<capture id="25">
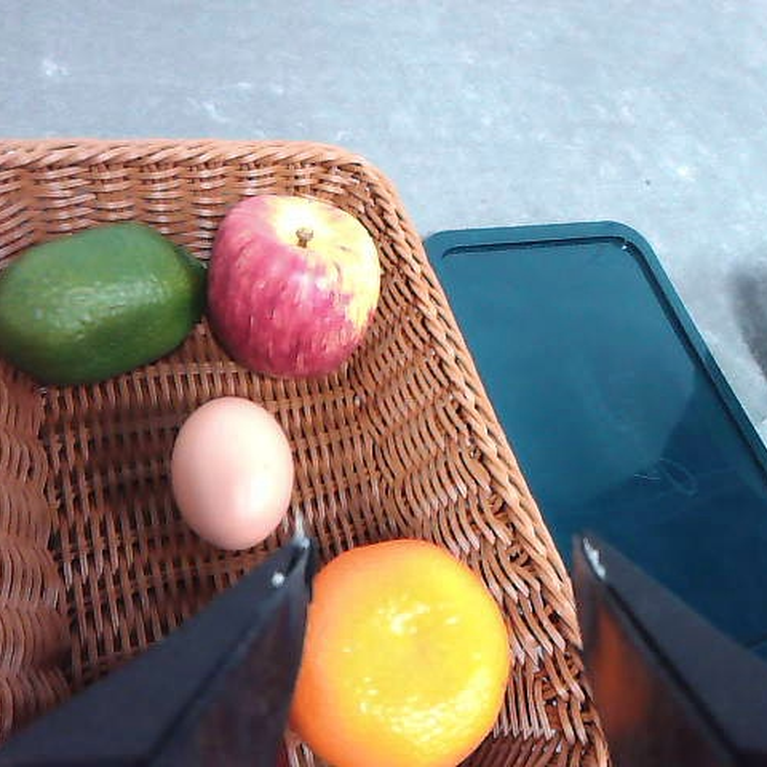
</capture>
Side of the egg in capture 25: left.
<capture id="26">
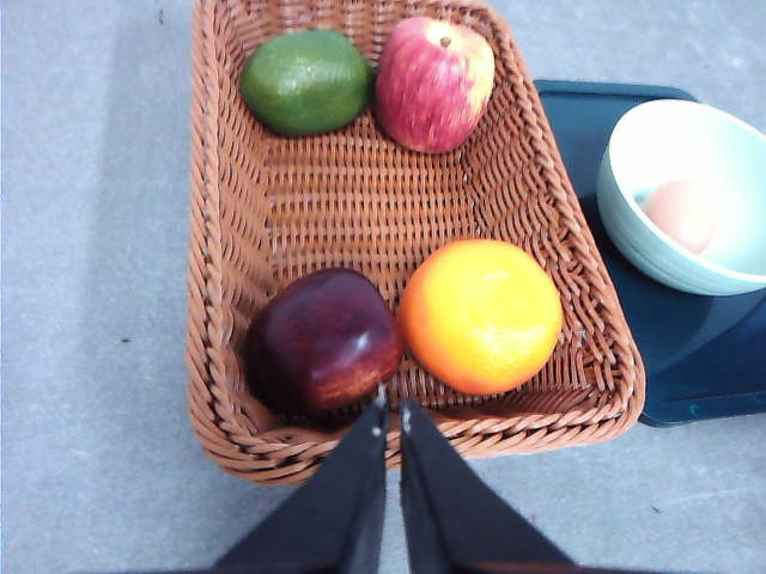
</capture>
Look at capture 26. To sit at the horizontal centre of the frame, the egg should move left.
